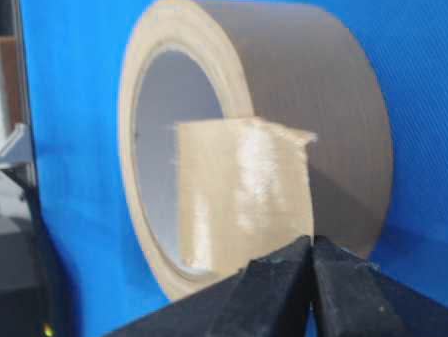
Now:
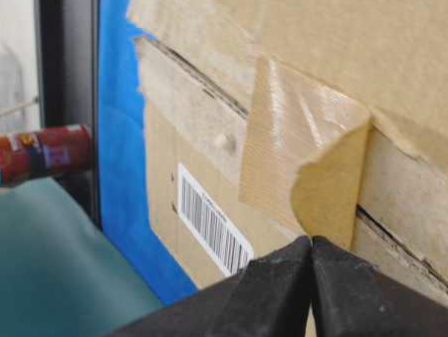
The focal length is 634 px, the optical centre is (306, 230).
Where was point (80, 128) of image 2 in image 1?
out of view
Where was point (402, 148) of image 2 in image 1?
out of view
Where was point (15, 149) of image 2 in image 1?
out of view
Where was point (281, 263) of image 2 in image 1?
on the gripper
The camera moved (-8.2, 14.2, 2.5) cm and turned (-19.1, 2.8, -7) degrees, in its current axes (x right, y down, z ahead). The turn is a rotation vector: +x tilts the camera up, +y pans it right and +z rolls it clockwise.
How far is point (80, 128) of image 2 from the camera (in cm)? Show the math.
In image 1: out of view, so can't triangulate
Depth: about 57.7 cm
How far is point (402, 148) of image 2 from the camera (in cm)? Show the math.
In image 1: out of view, so can't triangulate
Depth: about 12.4 cm
